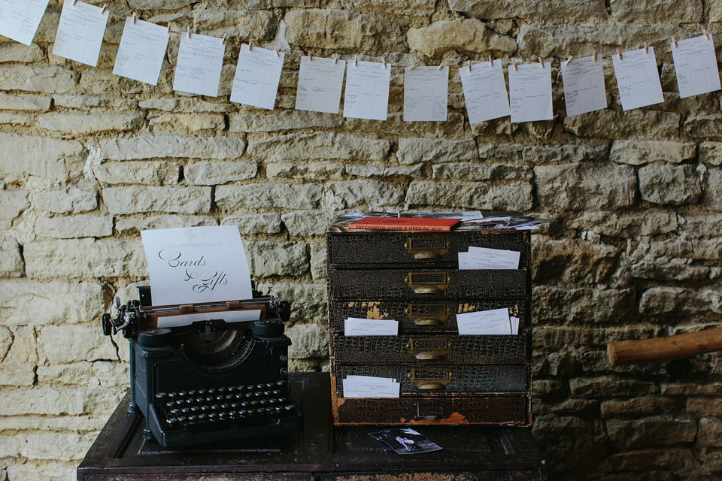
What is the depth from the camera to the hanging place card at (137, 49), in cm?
209.6
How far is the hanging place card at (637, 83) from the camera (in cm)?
219.5
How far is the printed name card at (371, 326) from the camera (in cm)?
160.4
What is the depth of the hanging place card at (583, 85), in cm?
219.5
